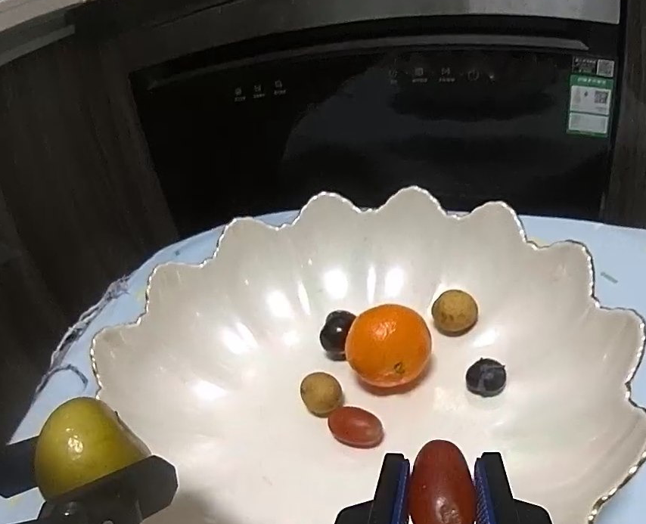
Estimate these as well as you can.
Question: Give the depth of the point at column 403, row 498 relative to the camera.
Answer: 8.8 cm

Question: dark dishwasher visible?
Answer: Yes

Question: What's the range from the camera to the point at column 274, row 473?
Answer: 22.1 cm

Question: If I'm looking through this camera, how far away is the red oval fruit at column 442, row 492? It may not be in the frame, in which case answer "N/A".
Answer: 9.5 cm

